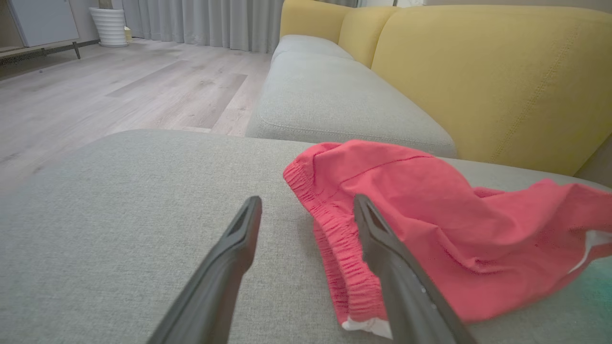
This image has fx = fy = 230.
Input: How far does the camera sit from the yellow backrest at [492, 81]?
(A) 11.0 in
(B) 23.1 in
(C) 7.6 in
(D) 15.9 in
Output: (B) 23.1 in
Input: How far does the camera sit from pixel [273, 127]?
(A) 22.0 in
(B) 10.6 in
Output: (A) 22.0 in
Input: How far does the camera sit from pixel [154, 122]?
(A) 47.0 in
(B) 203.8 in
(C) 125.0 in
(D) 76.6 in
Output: (A) 47.0 in
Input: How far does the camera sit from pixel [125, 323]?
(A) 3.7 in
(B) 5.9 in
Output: (B) 5.9 in
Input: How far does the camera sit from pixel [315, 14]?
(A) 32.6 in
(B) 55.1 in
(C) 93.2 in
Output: (C) 93.2 in
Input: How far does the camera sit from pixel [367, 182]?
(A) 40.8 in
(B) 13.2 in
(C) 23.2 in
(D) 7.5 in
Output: (D) 7.5 in
